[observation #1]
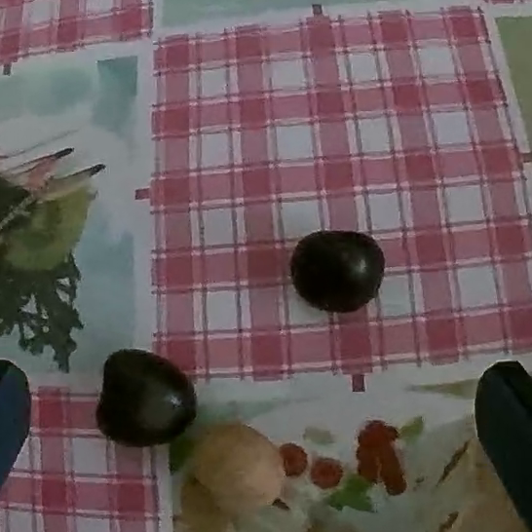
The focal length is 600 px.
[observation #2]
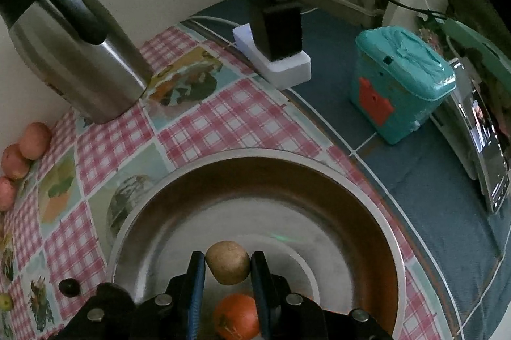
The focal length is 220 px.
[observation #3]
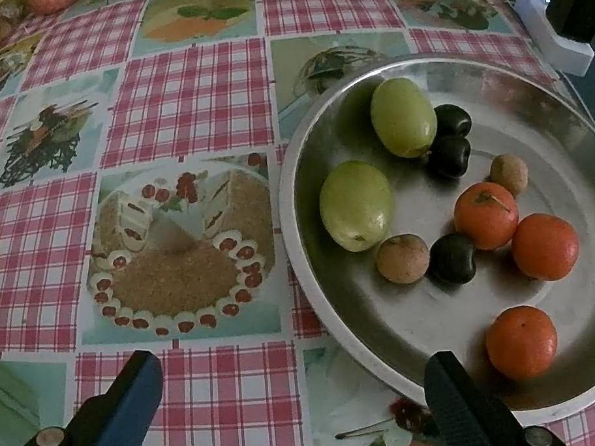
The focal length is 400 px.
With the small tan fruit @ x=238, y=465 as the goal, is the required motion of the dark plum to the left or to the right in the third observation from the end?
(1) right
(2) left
1
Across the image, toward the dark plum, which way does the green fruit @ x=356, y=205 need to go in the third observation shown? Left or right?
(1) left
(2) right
2
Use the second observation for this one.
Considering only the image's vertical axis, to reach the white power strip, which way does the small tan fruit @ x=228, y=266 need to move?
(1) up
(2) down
1
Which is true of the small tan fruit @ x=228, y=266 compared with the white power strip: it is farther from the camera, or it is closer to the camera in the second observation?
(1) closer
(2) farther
1
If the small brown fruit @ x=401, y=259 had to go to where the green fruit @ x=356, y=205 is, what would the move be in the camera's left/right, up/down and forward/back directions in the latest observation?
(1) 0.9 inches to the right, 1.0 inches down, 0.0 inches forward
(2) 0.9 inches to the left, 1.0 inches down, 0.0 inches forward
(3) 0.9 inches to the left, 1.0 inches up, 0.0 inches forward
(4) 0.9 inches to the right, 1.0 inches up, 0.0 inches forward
3
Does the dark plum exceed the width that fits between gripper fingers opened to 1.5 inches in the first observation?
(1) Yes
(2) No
2
